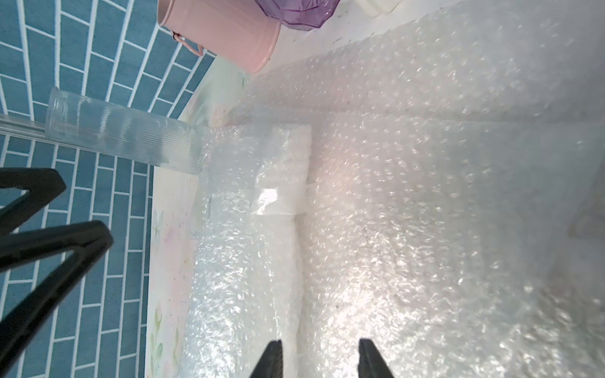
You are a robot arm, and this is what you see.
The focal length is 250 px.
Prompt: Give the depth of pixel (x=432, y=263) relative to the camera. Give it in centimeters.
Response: Roughly 15.3 cm from the viewpoint.

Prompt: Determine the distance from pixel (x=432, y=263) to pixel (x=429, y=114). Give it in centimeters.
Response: Roughly 9.1 cm in a straight line.

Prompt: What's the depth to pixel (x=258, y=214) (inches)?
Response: Roughly 8.4 in from the viewpoint.

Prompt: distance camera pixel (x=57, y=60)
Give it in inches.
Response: Around 20.6 in.

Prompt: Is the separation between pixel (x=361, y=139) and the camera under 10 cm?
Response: Nope.

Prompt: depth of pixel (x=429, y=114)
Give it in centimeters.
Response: About 17.1 cm from the camera.

